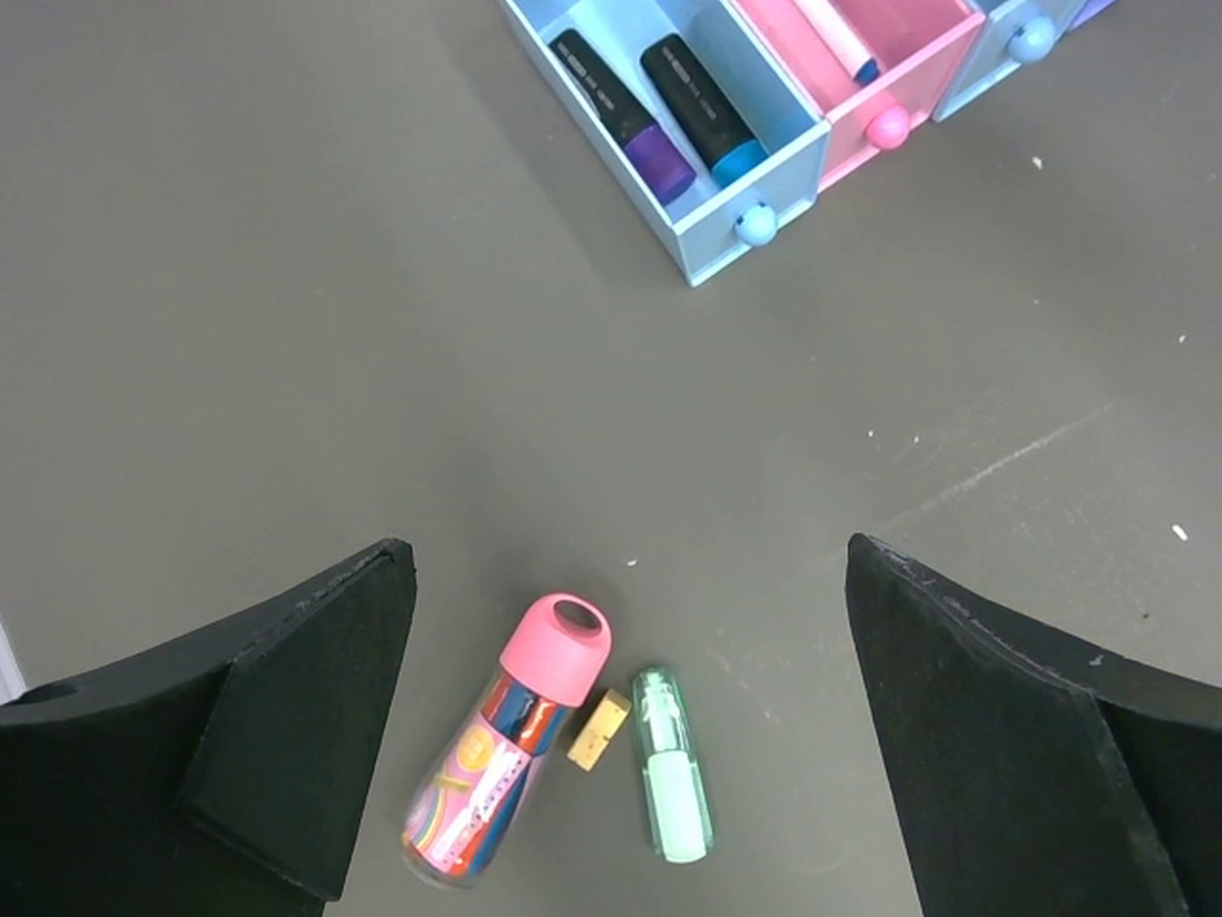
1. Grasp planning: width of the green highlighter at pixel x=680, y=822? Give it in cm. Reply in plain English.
From the image, the width of the green highlighter at pixel x=680, y=822 is estimated at 2.4 centimetres.
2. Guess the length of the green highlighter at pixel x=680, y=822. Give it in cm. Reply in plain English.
Taking its longest dimension, the green highlighter at pixel x=680, y=822 measures about 8.6 centimetres.
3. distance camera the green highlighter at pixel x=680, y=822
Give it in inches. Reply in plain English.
The distance between the lens and the green highlighter at pixel x=680, y=822 is 13.1 inches.
